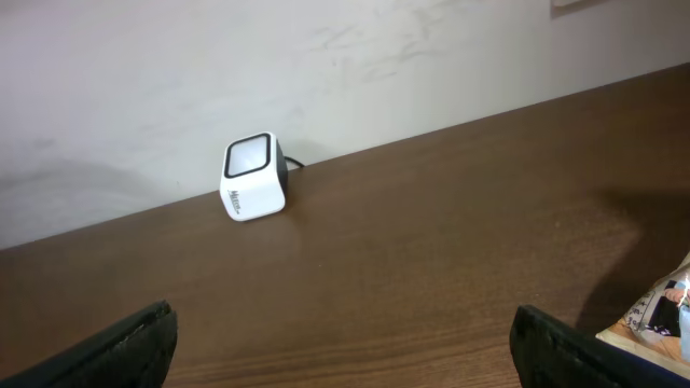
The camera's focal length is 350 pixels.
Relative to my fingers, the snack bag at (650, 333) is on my right.
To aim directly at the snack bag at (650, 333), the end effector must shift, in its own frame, down.
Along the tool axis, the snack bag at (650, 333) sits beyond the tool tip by 0.079 m.
